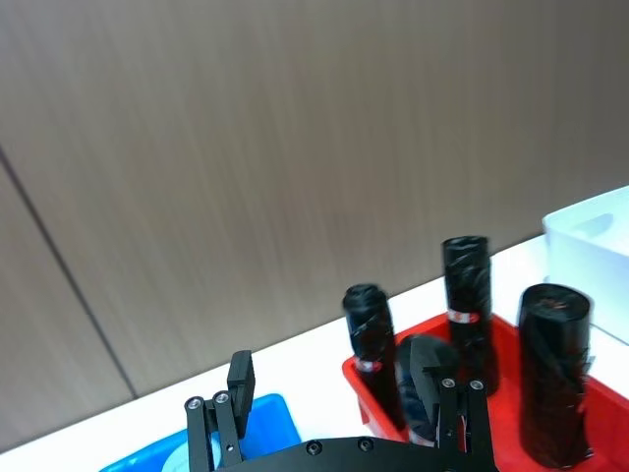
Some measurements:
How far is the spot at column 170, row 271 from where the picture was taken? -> 479 millimetres
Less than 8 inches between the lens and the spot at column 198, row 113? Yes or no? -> no
